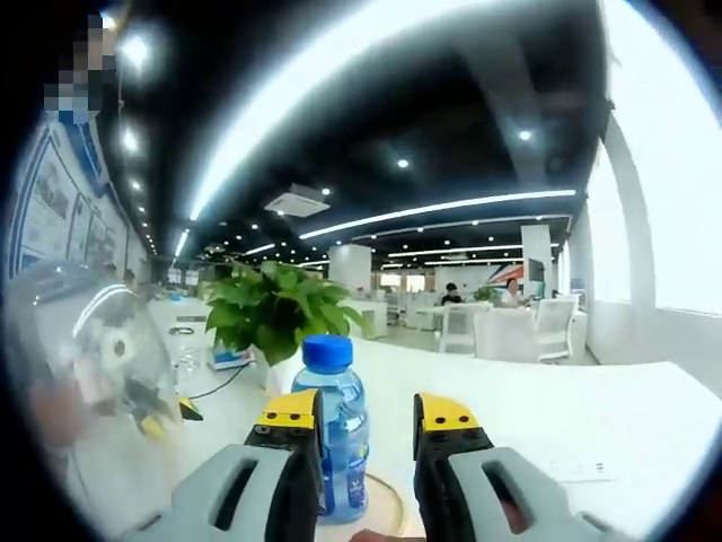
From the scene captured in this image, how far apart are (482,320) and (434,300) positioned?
3.998 metres

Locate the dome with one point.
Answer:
[85,396]

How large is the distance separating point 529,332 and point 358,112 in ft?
8.242

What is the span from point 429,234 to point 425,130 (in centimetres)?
317.7

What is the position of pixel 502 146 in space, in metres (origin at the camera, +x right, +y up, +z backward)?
(1.642, 1.651, -2.309)

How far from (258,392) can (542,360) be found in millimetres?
1959

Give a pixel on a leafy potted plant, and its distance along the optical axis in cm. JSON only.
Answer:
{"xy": [276, 311], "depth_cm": 45.0}

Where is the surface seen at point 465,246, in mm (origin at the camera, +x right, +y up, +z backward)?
(2213, 749, -5257)

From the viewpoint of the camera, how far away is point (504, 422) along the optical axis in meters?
0.358

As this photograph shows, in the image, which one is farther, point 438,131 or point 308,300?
point 438,131

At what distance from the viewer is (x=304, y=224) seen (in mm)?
4890

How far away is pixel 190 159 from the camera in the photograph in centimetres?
236.9

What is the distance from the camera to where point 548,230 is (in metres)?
4.000

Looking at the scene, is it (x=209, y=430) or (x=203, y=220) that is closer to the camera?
(x=209, y=430)

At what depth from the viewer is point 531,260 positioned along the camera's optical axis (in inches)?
125.36

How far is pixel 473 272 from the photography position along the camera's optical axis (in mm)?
5090

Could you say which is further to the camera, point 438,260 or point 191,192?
point 438,260

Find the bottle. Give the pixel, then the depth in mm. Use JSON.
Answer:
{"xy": [334, 435], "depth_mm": 149}

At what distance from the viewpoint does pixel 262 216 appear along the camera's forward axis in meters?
4.415

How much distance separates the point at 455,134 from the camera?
2.303m
